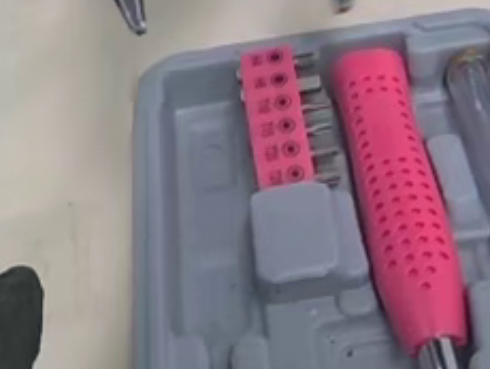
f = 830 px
To grasp the pink bit strip located at (275,109), what opening width is needed?

That'd be about 0.017m.

Distance of the pink bit strip located at (275,109) from the lens?

Estimated at 0.242m.

